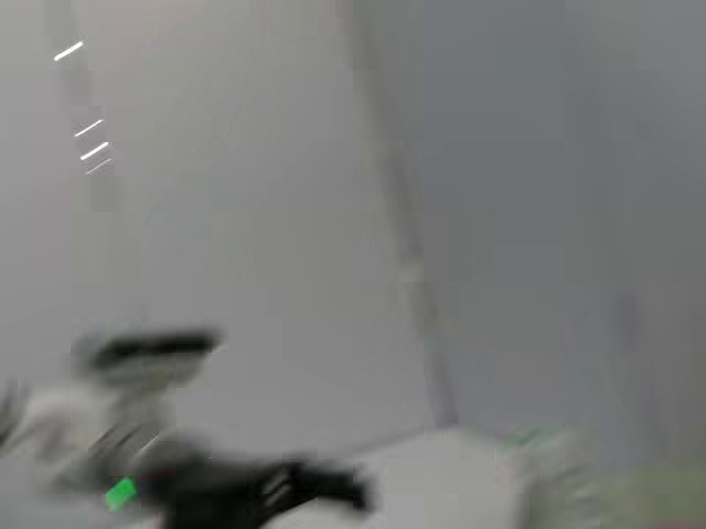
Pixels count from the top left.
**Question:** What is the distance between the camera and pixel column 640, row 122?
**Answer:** 0.610 m

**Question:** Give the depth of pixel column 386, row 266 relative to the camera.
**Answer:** 1.013 m

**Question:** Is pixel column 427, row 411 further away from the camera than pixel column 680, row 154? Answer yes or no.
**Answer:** yes

